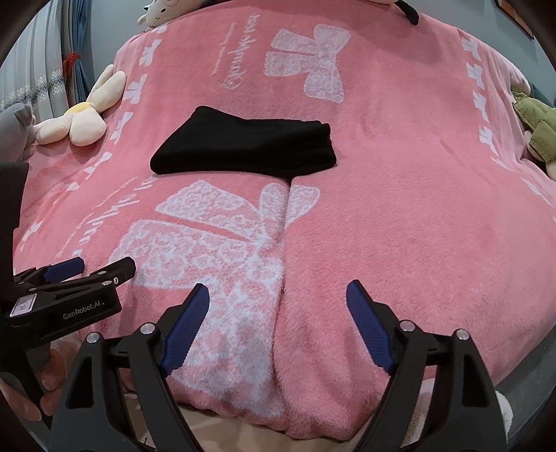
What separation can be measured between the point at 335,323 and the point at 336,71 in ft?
1.87

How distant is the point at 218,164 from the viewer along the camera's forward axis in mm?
305

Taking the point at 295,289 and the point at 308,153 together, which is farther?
the point at 308,153

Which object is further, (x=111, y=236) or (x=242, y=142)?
(x=242, y=142)

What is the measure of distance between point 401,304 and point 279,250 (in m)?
0.12

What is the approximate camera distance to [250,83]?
17.98 inches

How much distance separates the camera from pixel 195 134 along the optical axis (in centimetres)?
32.9

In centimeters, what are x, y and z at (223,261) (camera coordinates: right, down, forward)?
(-4.4, 3.0, 17.5)

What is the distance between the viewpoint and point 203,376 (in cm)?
11.1

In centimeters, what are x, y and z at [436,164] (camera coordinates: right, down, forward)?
(26.5, -10.2, 27.1)

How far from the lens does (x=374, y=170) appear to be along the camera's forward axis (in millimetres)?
276

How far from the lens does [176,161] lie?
0.30 m

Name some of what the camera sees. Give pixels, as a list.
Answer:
- white plush [160,14]
- green plush [534,132]

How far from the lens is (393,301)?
5.09 inches

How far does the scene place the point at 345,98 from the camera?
1.427 ft

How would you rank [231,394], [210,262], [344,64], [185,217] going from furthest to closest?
[344,64], [185,217], [210,262], [231,394]

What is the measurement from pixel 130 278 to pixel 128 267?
1.6 centimetres

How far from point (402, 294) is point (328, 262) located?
6.6cm
